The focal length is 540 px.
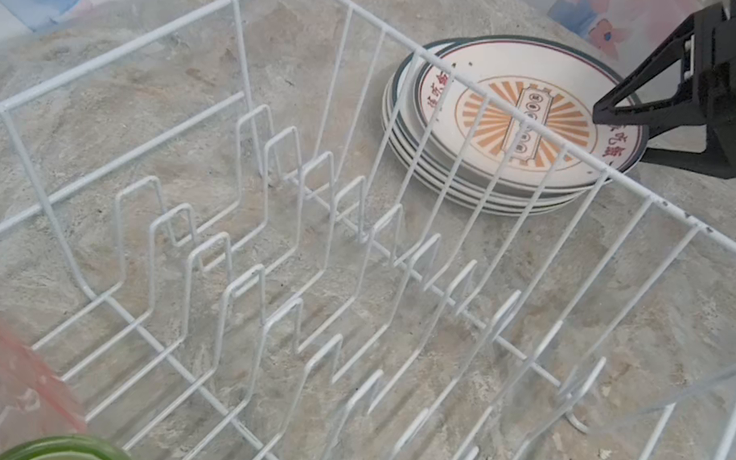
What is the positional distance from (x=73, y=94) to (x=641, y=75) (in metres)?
0.414

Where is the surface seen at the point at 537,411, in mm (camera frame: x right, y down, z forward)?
(106, 107, 328)

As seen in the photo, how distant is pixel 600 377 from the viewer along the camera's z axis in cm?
35.2

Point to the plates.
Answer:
(499,121)

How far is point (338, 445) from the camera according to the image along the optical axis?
0.960 ft

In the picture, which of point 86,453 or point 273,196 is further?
point 273,196

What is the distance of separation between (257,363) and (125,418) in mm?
77

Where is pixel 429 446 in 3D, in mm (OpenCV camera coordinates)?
(36, 119, 301)

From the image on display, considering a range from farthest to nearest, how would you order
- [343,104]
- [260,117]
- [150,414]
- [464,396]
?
[343,104]
[260,117]
[464,396]
[150,414]

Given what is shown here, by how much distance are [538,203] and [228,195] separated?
0.732ft

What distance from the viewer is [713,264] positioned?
0.437 metres

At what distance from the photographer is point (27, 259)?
336mm

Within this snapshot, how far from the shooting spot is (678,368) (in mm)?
366

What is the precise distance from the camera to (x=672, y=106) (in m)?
0.358

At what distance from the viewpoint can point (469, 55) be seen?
49.9 centimetres

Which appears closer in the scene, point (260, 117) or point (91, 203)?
point (91, 203)

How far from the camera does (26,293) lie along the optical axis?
1.053 ft

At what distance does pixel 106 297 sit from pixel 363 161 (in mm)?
219
